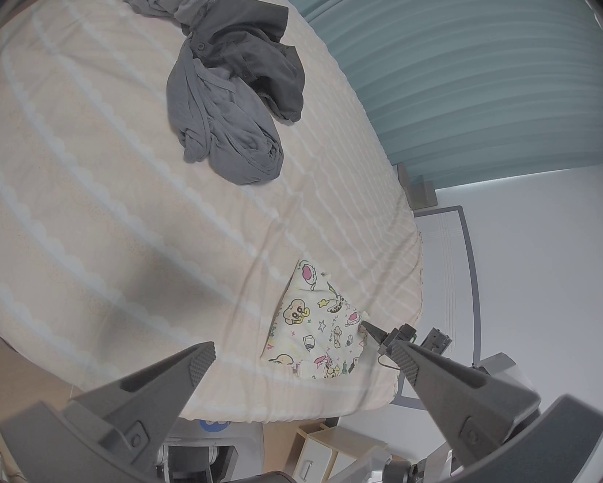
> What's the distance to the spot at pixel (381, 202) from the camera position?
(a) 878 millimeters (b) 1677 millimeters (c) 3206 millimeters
a
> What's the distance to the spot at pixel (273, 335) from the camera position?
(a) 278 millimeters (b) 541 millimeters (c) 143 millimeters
a
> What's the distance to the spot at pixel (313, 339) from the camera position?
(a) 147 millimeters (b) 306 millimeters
b
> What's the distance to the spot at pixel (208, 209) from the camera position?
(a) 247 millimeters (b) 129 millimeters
a
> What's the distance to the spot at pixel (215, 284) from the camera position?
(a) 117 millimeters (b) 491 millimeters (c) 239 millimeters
c
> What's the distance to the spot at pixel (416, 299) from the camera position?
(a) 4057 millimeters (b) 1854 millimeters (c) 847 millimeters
c
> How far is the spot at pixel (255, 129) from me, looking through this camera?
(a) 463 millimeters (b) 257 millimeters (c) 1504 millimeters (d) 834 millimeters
b
